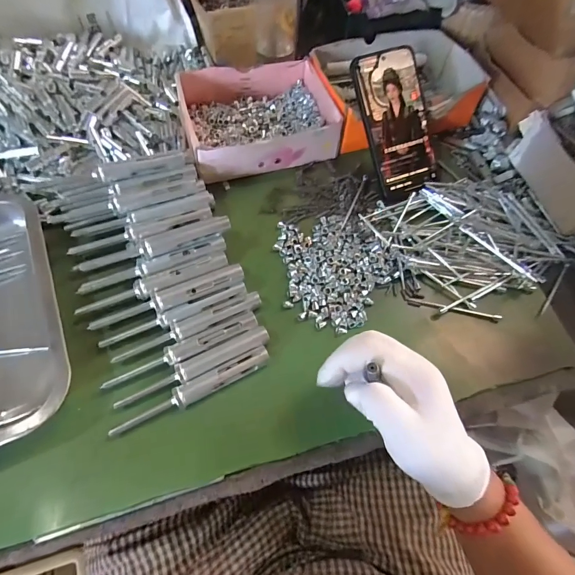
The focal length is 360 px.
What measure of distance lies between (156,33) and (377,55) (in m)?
0.367

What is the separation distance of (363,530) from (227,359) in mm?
260

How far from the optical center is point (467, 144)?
0.468 m

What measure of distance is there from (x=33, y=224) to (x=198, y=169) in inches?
6.97

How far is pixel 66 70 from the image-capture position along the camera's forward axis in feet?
1.470

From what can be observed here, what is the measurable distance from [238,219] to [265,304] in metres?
0.111

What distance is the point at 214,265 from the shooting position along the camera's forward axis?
350 millimetres

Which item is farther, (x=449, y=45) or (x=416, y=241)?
(x=449, y=45)

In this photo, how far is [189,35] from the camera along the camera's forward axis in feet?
1.820

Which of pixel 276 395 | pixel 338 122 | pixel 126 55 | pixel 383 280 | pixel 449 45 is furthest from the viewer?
pixel 126 55

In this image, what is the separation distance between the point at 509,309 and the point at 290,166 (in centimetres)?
29.3

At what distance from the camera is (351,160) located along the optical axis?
0.456 metres

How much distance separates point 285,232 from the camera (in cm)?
40.1

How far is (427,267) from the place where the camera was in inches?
14.89

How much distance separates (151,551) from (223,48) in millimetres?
627

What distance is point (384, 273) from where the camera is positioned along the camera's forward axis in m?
0.377

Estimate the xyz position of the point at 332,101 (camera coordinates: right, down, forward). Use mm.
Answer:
(53, -221, 425)

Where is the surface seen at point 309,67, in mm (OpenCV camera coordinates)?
(29, -281, 457)

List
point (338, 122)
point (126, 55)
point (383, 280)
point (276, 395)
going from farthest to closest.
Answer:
point (126, 55)
point (338, 122)
point (383, 280)
point (276, 395)

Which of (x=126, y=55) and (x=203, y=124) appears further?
(x=126, y=55)

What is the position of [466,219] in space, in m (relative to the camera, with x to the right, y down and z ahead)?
(0.193, -0.074, 0.387)

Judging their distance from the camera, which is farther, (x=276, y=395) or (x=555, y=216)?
(x=555, y=216)

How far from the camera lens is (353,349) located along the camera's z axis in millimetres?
264
